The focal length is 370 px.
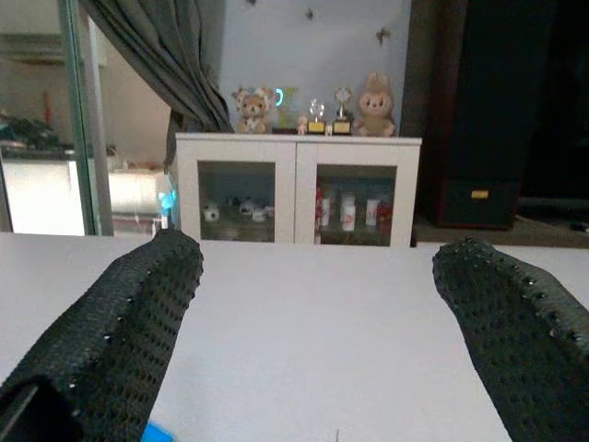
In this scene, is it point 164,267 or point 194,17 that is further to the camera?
point 194,17

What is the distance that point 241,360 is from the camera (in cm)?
28.8

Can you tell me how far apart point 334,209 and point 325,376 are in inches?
31.88

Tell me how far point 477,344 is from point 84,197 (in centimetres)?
150.7

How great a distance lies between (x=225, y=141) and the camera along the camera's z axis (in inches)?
39.94

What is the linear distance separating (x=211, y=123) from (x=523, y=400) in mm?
1267

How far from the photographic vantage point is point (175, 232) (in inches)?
3.90

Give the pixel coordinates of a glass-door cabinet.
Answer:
(301, 188)

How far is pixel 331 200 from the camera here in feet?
3.462

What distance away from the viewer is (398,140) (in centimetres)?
98.4

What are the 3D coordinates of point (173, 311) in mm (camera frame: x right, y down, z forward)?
(-28, 21, 84)

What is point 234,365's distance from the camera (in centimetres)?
28.2

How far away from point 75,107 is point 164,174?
36.8cm

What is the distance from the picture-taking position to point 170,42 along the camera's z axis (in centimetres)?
116.0

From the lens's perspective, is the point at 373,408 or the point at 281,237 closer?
the point at 373,408

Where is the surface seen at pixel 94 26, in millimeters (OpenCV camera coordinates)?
(-667, -648, 1217)

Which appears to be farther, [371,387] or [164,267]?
[371,387]

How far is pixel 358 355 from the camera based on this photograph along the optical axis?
0.971 feet
